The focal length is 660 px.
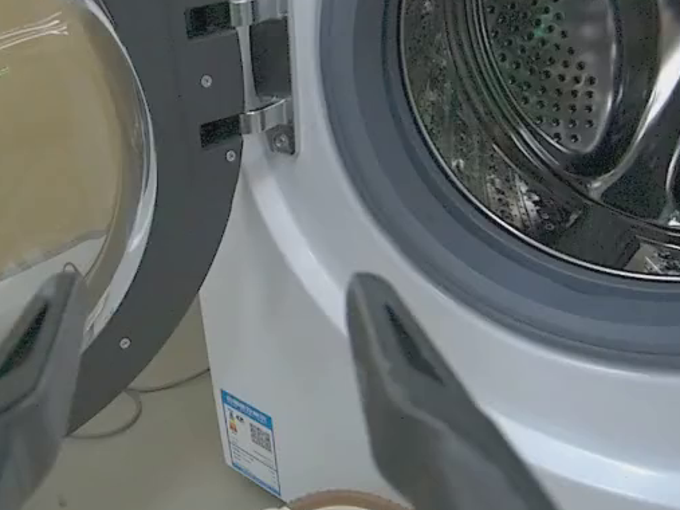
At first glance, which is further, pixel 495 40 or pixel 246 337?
pixel 495 40

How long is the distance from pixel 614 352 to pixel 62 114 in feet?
1.15

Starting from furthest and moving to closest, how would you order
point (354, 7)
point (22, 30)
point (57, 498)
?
point (57, 498) > point (354, 7) > point (22, 30)

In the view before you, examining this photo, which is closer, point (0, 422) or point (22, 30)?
point (0, 422)

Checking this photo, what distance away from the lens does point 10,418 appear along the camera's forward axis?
0.07 metres

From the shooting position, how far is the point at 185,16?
397 millimetres

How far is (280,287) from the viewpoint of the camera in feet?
1.76

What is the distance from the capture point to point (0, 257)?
356mm

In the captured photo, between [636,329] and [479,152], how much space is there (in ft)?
1.25

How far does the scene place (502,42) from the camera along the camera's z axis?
0.77m

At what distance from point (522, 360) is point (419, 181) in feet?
0.46

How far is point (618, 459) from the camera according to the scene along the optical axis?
0.44 meters

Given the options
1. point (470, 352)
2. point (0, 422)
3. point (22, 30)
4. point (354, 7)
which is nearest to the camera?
point (0, 422)

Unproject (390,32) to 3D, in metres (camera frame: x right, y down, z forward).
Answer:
(0.033, -0.148, 0.453)

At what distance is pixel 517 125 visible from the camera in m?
0.79

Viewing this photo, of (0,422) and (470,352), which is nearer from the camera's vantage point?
(0,422)

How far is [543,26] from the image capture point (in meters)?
0.74

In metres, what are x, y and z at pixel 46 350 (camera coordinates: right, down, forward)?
(-0.041, 0.014, 0.086)

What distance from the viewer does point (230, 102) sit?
1.427 feet

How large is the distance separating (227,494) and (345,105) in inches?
18.57

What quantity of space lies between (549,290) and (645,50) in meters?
0.37

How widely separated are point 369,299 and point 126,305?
361 millimetres

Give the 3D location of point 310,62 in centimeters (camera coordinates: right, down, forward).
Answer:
(-2.1, -13.1, 45.1)
